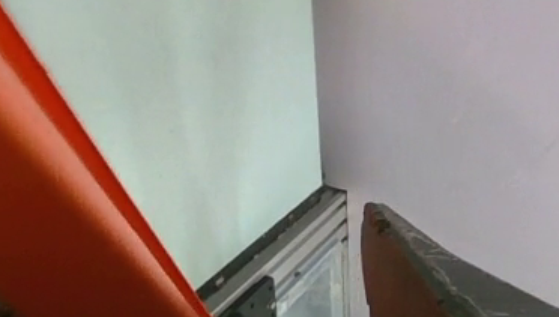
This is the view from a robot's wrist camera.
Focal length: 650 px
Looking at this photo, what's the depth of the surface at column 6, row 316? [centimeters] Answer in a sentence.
The depth of the surface at column 6, row 316 is 8.4 cm.
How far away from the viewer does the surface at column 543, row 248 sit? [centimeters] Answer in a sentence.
The surface at column 543, row 248 has a depth from the camera of 83.9 cm.
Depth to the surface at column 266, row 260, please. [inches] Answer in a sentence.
The surface at column 266, row 260 has a depth from the camera of 31.4 in.
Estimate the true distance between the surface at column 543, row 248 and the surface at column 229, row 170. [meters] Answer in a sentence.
A straight line from the surface at column 543, row 248 to the surface at column 229, row 170 would be 0.422 m long.
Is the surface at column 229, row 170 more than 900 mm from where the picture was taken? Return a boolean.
false
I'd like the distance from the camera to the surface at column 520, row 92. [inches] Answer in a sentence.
Along the camera's viewing axis, the surface at column 520, row 92 is 30.5 in out.
